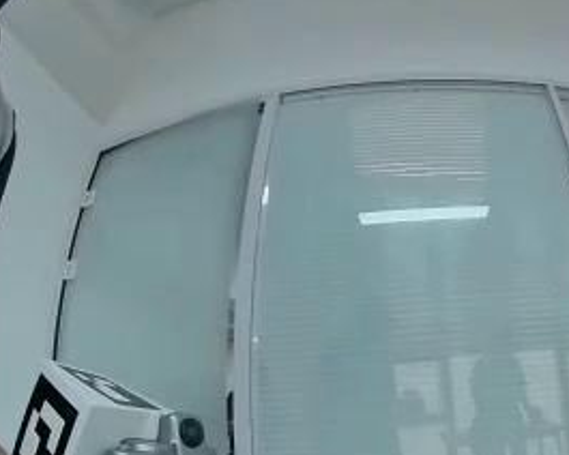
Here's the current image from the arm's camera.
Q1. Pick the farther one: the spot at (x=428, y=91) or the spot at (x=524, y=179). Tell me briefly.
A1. That's the spot at (x=428, y=91).

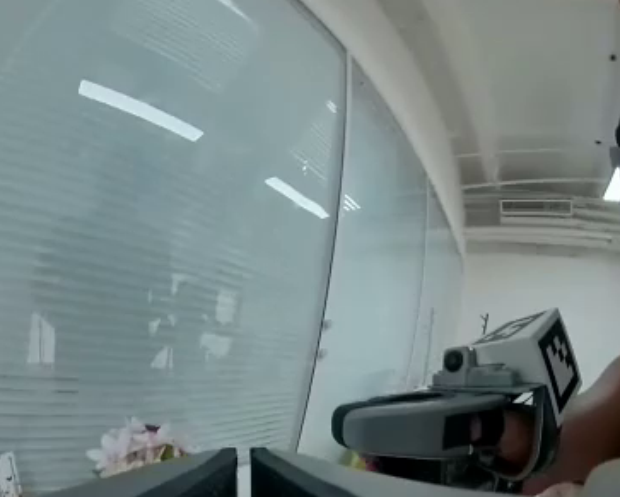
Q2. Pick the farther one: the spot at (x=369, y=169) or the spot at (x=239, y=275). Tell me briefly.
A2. That's the spot at (x=369, y=169).

